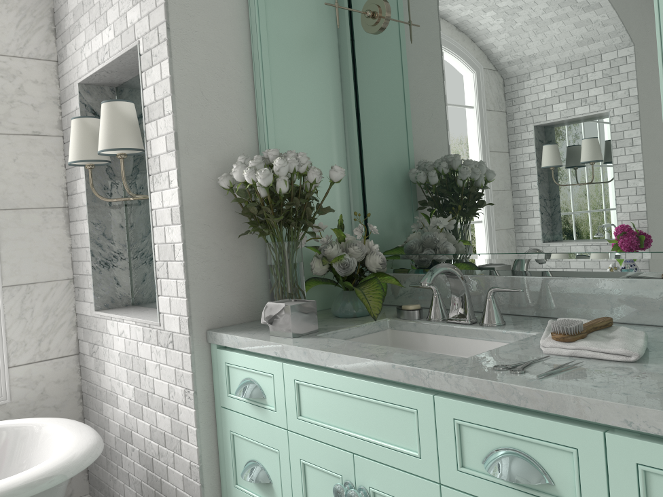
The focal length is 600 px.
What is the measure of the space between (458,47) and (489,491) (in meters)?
1.50

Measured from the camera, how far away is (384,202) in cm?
249

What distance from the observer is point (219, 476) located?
7.40 feet

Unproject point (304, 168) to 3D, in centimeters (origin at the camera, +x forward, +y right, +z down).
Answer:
(208, -9, -28)

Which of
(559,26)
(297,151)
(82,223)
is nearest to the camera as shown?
(559,26)

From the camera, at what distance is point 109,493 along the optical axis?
2914 mm

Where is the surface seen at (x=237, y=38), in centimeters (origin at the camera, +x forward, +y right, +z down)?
(233, -37, -82)

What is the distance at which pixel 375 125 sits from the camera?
2.49 metres

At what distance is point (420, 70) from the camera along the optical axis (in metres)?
2.29

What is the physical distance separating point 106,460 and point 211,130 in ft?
5.60

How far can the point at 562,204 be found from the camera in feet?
6.25

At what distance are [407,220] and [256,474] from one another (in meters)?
1.09

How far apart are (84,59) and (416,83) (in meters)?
1.56

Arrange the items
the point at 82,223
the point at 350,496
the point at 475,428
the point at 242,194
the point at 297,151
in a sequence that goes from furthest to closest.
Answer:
the point at 82,223 > the point at 297,151 > the point at 242,194 > the point at 350,496 > the point at 475,428

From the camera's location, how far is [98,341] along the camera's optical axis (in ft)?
9.46

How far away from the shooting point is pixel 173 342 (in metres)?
2.29

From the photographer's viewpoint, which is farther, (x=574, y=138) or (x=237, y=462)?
(x=237, y=462)

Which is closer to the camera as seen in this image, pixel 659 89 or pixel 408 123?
pixel 659 89

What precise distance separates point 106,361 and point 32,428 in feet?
1.34

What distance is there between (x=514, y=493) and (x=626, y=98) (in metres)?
1.15

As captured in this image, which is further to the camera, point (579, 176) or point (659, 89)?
point (579, 176)

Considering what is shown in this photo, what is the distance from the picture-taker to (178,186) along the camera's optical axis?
2.16 m

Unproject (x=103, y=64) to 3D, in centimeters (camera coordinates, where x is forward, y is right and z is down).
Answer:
(258, -99, -80)
